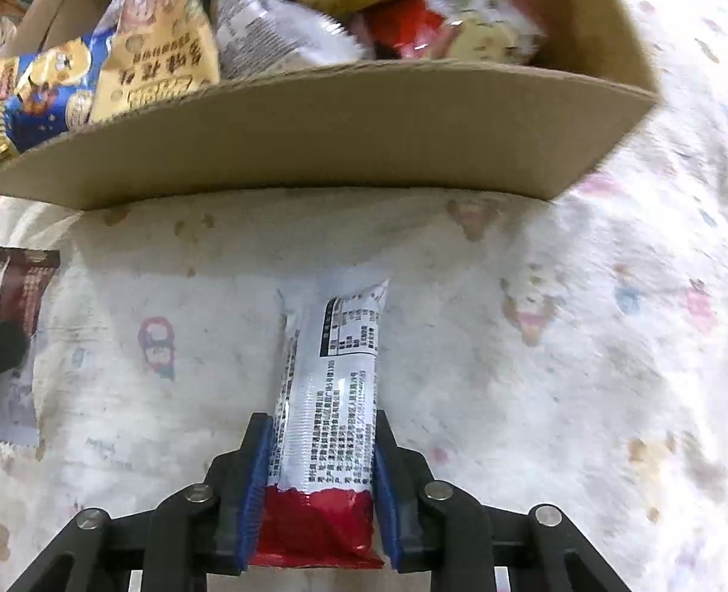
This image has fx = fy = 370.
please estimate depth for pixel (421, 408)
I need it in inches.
about 4.8 inches
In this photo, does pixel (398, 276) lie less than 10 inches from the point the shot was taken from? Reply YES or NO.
YES
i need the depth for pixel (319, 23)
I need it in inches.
about 4.1 inches
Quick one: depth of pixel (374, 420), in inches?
about 4.0 inches
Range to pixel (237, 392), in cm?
about 13.5 centimetres
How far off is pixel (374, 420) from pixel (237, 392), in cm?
about 6.2 centimetres
